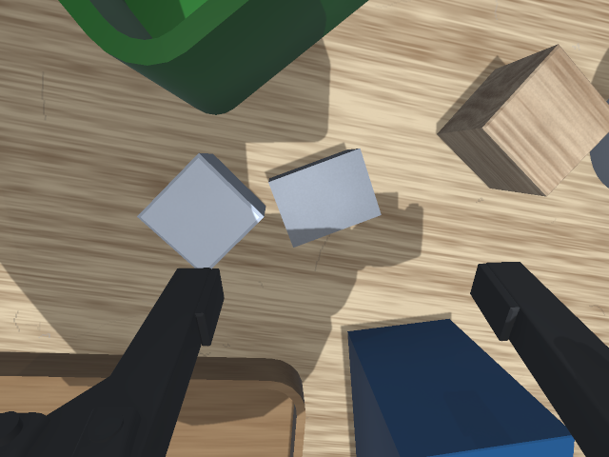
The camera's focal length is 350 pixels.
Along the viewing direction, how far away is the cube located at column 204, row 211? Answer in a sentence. From the look of it, the cube located at column 204, row 211 is 13 centimetres from the camera.
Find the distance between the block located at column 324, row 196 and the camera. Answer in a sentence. The distance from the camera to the block located at column 324, row 196 is 14 centimetres.
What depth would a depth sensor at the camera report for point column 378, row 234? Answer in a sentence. The camera's distance to point column 378, row 234 comes out to 17 centimetres.
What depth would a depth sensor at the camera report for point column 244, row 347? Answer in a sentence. The distance between the lens and point column 244, row 347 is 18 centimetres.
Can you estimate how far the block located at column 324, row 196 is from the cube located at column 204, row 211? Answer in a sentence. A straight line from the cube located at column 204, row 211 to the block located at column 324, row 196 would be 5 centimetres long.
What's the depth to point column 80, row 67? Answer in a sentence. The camera is separated from point column 80, row 67 by 15 centimetres.
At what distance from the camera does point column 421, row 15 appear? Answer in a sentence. The estimated depth of point column 421, row 15 from the camera is 15 centimetres.
